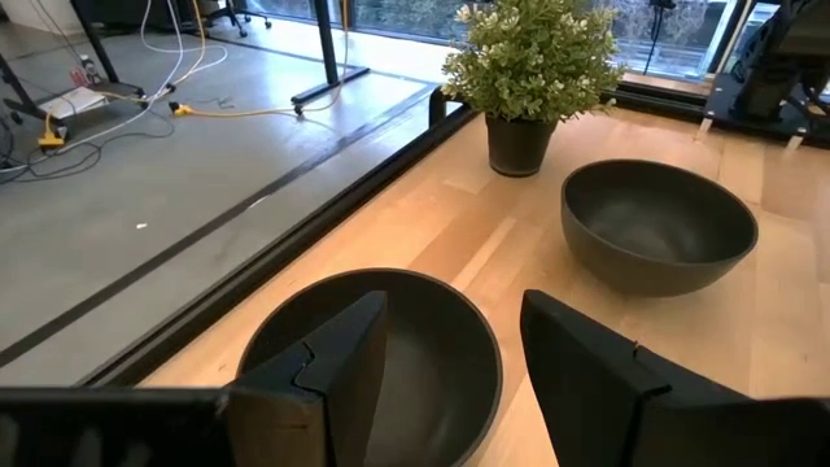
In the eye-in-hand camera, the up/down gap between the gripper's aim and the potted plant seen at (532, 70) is 6.9cm up.
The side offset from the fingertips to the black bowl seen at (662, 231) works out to 23.0cm to the right.
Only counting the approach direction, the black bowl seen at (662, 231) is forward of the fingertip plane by 29.5cm.
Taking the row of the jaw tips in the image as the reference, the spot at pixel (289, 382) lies below it.
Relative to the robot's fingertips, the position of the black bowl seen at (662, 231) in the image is higher.
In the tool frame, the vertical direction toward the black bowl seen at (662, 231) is down.
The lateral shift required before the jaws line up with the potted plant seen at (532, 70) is 10.0cm to the right.
